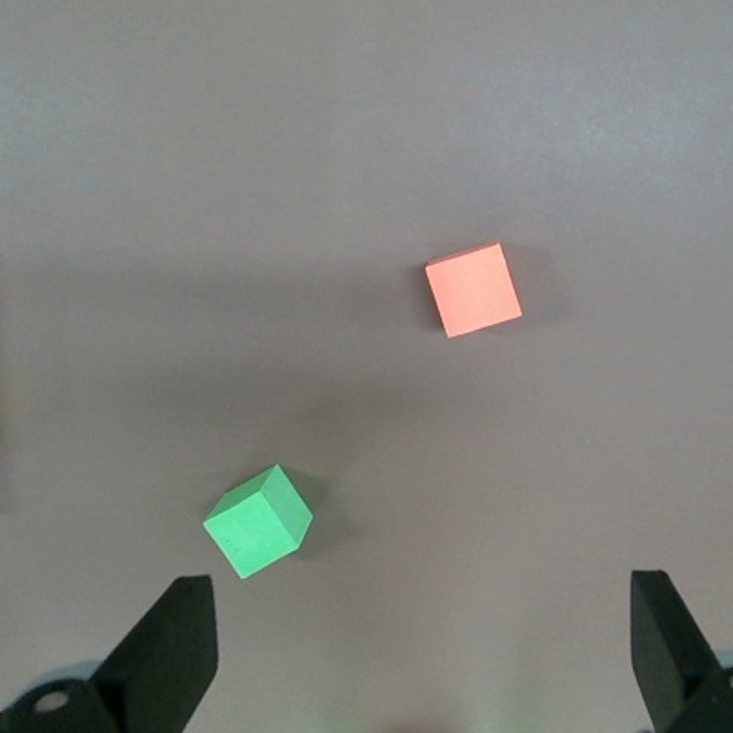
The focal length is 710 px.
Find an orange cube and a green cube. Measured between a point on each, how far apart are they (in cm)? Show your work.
Orange cube: at (471, 284), depth ≈ 55.7 cm
Green cube: at (257, 524), depth ≈ 59.6 cm
Offset in the image plane ≈ 27.1 cm
Depth offset = 59.6 - 55.7 = 3.9 cm
Distance = √(offset in the image plane² + depth offset²) = √(27.1² + 3.9²) = 27.4 cm
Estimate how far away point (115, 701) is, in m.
0.112
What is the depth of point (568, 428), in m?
0.641
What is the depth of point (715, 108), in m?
0.585
